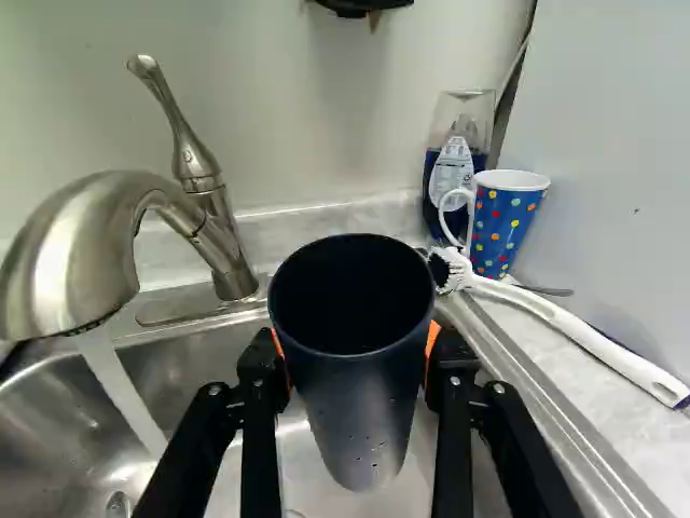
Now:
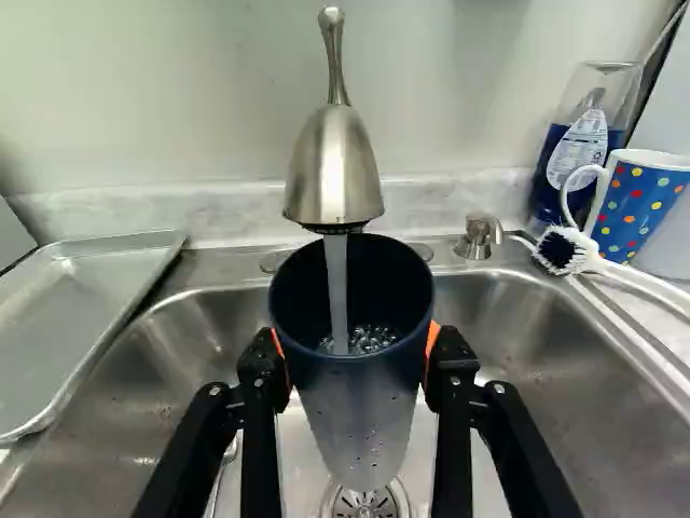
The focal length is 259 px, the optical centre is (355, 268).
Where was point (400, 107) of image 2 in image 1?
[278, 138]
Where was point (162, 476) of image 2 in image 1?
on the gripper
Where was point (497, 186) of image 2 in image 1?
[391, 207]
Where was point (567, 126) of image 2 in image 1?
[438, 152]
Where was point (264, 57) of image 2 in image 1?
[112, 93]
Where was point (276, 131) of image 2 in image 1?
[142, 167]
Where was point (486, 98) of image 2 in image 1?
[364, 127]
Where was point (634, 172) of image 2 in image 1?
[490, 194]
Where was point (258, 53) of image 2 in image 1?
[104, 89]
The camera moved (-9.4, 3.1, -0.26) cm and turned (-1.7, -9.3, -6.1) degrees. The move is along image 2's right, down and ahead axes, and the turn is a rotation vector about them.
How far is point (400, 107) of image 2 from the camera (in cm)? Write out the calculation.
Match in image 1: (278, 138)
Lens distortion: small
Corrected for the turn = (278, 138) rotated by (1.7, 9.3, 6.1) degrees = (335, 127)
Disparity in x = 335 - 400 = -65 px
Pixels from centre = 335 - 355 = -20 px
Depth = (focal length * move right - pixels from centre * move ahead) / disparity = (259 * (-9.4) - (-20) * (-0.26)) / (-65) = (-2434.6 - 5.2) / (-65) = -2439.8 / (-65) = 37.5 cm
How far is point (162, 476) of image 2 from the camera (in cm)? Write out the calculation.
Match in image 1: it moves with the camera, so can't triangulate
Depth ≈ 8.5 cm
